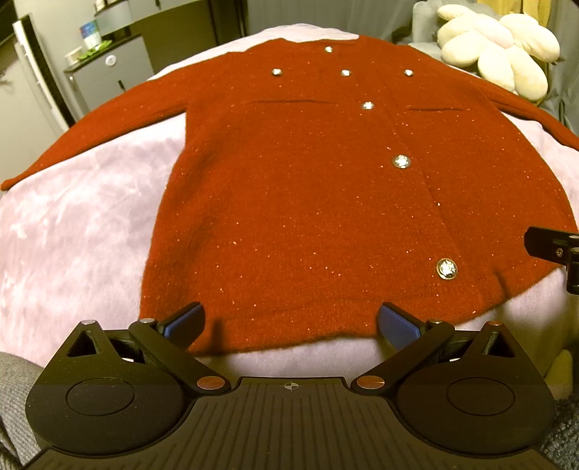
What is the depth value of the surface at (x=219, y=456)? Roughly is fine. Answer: 4 cm
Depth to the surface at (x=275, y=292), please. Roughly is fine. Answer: 18 cm
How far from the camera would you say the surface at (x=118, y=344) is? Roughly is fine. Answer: 8 cm
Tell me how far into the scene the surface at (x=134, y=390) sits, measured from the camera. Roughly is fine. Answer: 5 cm
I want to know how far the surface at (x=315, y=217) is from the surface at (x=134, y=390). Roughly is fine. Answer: 18 cm
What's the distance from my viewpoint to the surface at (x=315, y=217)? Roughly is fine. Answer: 21 cm
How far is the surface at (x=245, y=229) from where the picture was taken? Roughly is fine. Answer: 21 cm
